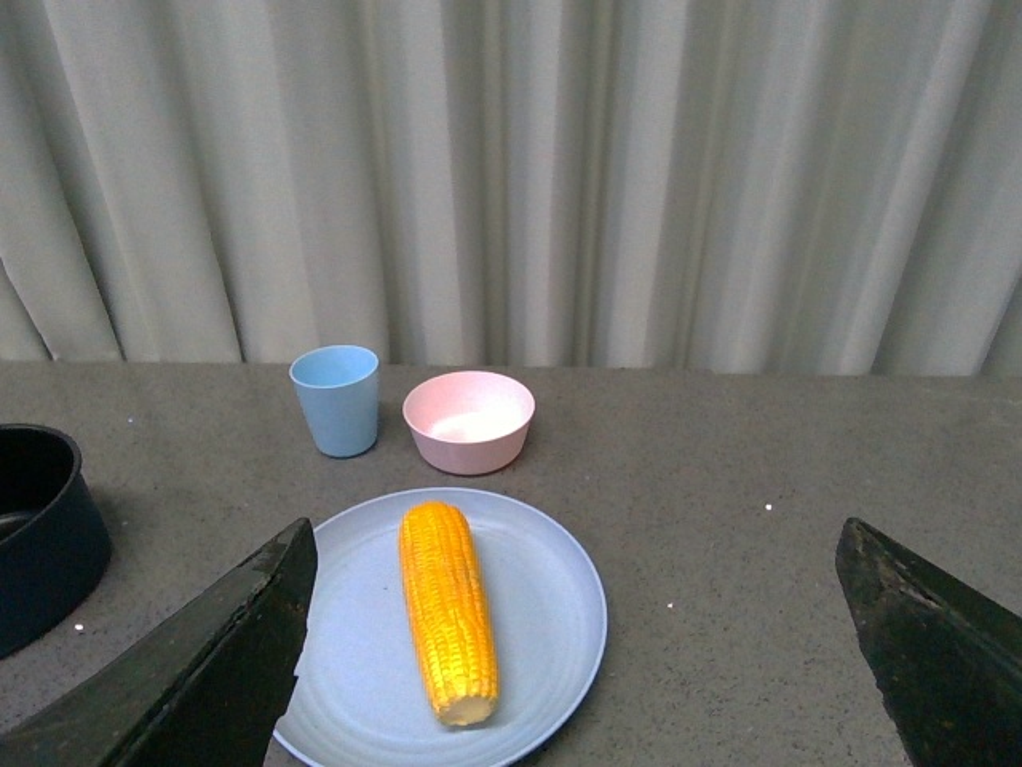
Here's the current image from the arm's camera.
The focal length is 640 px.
Input: If the photo were flipped horizontally, which side would the blue cup be on, right or left?
Output: Right
Input: Taking the top-left corner as the origin, which would have the maximum y pixel coordinate, the blue cup or the corn?
Output: The corn
